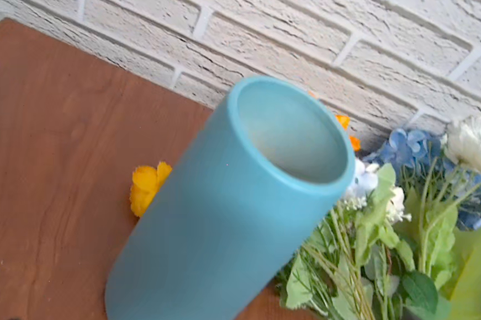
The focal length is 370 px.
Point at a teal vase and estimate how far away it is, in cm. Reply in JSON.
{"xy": [264, 171], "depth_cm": 15.8}
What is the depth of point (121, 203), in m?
0.365
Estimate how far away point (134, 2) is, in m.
0.455
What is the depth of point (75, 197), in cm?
35.0
